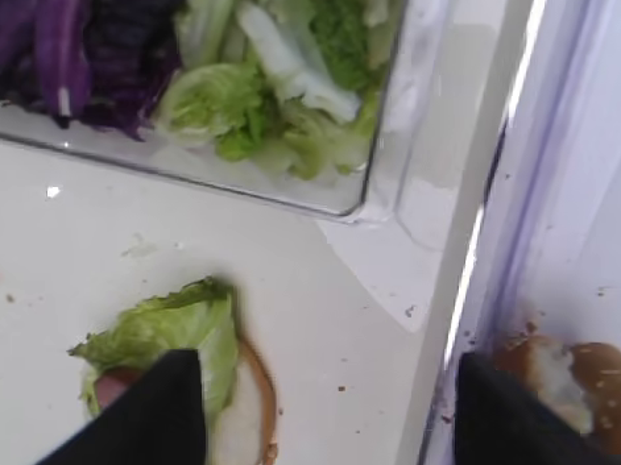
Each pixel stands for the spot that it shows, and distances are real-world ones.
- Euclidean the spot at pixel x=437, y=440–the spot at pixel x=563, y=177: 0.13 m
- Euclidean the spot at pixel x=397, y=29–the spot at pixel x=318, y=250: 0.10 m
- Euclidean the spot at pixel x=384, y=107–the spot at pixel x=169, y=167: 0.10 m
